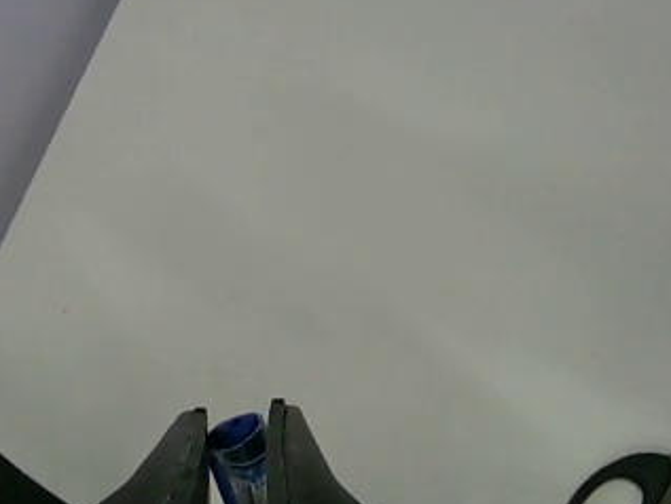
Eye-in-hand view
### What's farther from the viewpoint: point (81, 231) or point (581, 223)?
point (81, 231)

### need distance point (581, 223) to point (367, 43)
about 14.9 centimetres

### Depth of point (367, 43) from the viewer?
about 40.9 centimetres

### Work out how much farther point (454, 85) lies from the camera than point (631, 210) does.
about 6.5 centimetres

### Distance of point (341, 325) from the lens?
about 36.8 centimetres

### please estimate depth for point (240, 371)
about 39.7 centimetres

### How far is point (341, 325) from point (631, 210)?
about 12.8 centimetres

